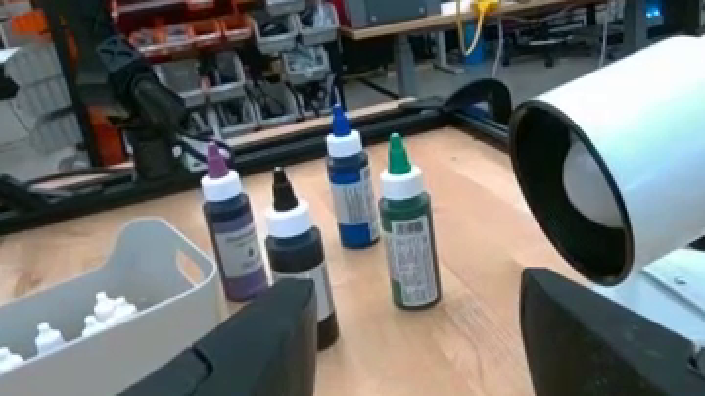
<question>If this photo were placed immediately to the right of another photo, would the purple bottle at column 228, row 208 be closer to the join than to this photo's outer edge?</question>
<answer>yes</answer>
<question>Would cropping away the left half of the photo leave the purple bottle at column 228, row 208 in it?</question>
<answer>no</answer>
